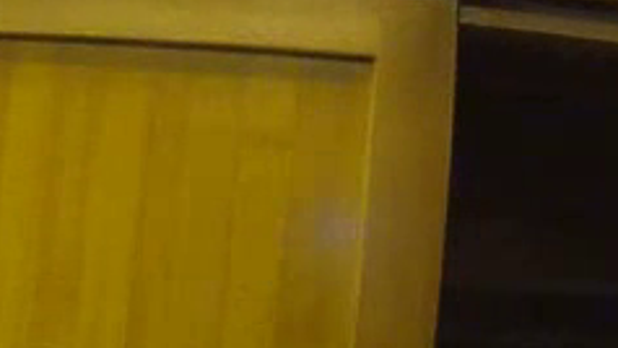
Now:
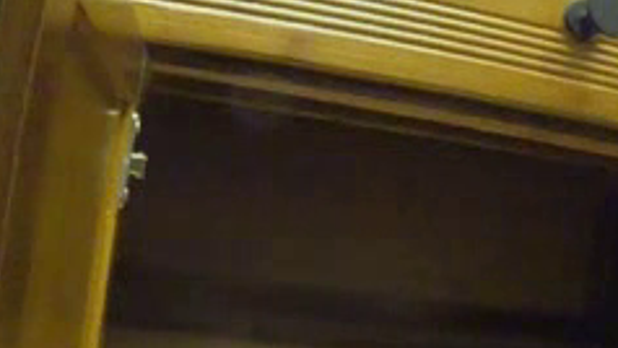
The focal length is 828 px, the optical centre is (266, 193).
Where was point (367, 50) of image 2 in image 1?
out of view
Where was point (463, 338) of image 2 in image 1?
[496, 335]
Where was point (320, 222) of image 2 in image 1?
hidden
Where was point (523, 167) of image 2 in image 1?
[558, 114]
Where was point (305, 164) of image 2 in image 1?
hidden
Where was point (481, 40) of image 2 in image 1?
out of view
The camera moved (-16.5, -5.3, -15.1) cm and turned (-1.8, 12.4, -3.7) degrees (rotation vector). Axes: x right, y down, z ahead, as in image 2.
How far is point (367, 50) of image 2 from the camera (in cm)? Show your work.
Same point in image 1: out of view, so can't triangulate
Depth by eye ≈ 45.0 cm
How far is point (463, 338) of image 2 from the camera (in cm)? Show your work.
Same point in image 1: (496, 335)
Lens distortion: too large to triangulate
Depth by eye ≈ 81.3 cm
